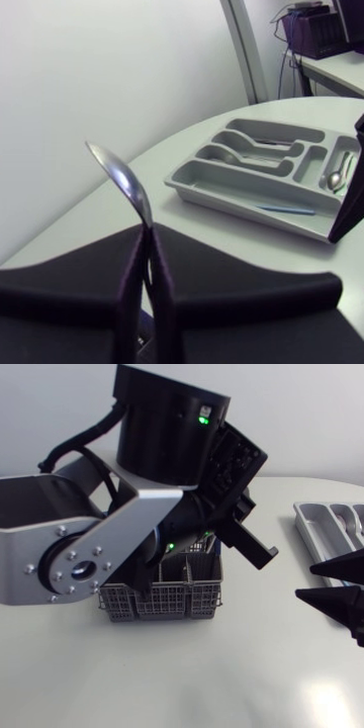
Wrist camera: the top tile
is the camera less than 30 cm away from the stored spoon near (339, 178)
No
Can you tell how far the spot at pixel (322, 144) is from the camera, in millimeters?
Around 520 mm.
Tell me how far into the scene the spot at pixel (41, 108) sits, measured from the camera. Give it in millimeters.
Estimated at 607 mm.
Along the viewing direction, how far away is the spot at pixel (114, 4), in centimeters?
Its depth is about 68.1 cm.
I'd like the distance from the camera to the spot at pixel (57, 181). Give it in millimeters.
Depth: 680 mm.
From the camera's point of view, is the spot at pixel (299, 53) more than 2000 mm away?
No
